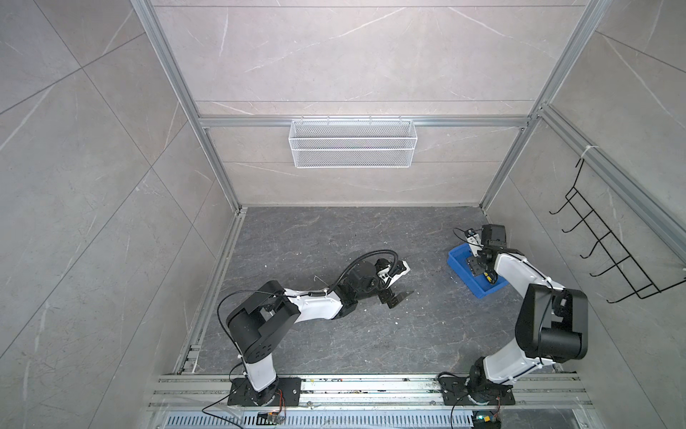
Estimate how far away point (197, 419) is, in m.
0.710
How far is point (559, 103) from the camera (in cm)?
84.7
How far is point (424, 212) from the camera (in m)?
1.218
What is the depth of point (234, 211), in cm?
126.7
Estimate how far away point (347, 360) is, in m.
0.808
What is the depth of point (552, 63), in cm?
81.6
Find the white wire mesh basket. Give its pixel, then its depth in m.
(310, 148), 0.959 m
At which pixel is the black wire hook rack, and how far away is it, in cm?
(644, 286), 58.9 cm
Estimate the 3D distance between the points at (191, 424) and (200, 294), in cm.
42.8
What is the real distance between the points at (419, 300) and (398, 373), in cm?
25.4
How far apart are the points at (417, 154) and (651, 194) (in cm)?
65.4
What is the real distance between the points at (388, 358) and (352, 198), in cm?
70.3
